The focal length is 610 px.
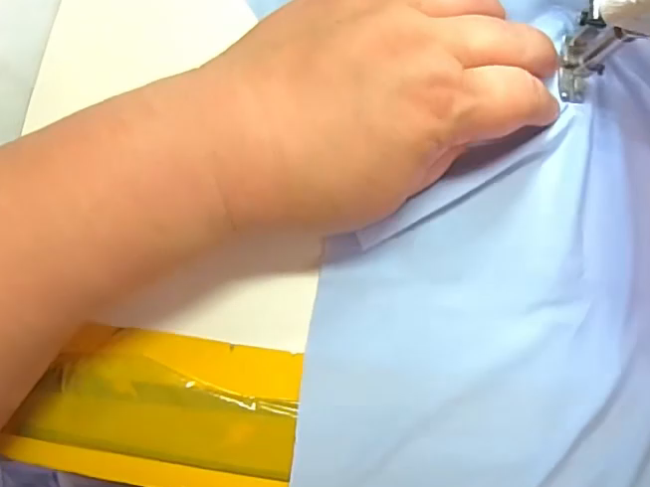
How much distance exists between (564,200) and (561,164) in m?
0.01

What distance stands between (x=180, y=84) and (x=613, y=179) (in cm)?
17.4

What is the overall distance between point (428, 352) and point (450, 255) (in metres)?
0.04

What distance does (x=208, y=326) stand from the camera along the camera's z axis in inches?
9.33

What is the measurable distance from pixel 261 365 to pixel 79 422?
0.266 feet

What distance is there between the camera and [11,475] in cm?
47.2

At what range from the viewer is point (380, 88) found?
0.18 m

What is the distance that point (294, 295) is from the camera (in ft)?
0.78

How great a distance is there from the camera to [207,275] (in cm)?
23.9

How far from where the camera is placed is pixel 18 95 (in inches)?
9.58

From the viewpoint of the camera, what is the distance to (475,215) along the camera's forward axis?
23.7 centimetres

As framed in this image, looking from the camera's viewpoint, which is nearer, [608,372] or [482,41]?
[482,41]

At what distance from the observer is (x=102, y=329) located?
0.24 meters

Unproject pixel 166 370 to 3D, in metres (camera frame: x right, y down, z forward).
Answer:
(-0.064, 0.050, 0.234)

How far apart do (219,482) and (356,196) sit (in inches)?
4.99

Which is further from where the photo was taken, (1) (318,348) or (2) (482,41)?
(1) (318,348)

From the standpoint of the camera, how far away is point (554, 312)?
234mm

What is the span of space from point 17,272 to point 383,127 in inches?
4.59

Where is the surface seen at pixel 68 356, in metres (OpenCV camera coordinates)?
(-0.108, 0.044, 0.236)

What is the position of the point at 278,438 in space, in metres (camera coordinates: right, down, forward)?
(-0.018, 0.075, 0.228)
